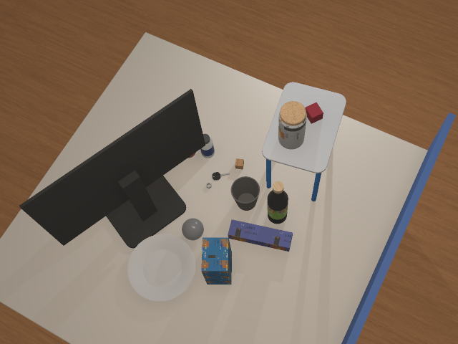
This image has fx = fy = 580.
**What's the depth to the block at (314, 112), in feet?**
approx. 5.2 feet

**Let me know whether the box at (217, 261) is farther from the camera than 9 feet.**
nope

**If you stretched a string from point (249, 290) straight to the box at (217, 261), how long would it be, in feet?**
approx. 0.6 feet

**The plate at (161, 267) or point (328, 12), which one's closer?**
the plate at (161, 267)

**Has the bottle at (207, 147) got more than 3 feet of space between it and the camera?**
yep

**Find the distance between the block at (314, 112) and the plate at (161, 267). Answer in feet.**
approx. 2.1 feet

**Camera distance of point (177, 286), in feet?**
approx. 5.6 feet

**If you measured straight from the bottle at (207, 147) to point (79, 172) with a ruler, what would you get, in feet?**
approx. 1.7 feet

